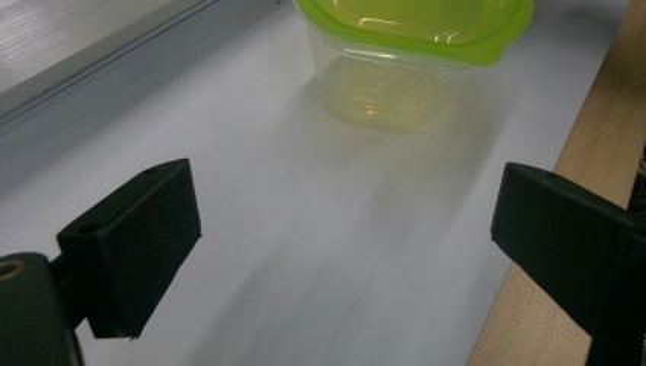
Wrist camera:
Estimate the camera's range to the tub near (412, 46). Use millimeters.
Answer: Roughly 120mm
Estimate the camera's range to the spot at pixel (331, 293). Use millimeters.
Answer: Roughly 132mm
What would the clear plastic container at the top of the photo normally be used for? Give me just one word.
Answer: Storage
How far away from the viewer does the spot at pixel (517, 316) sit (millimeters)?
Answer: Roughly 137mm
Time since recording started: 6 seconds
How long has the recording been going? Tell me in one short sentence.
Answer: The recording has been going for 6 seconds.
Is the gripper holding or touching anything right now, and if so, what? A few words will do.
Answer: Nothing, the jaws are empty
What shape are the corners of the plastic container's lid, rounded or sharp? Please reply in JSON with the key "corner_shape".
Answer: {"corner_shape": "rounded"}
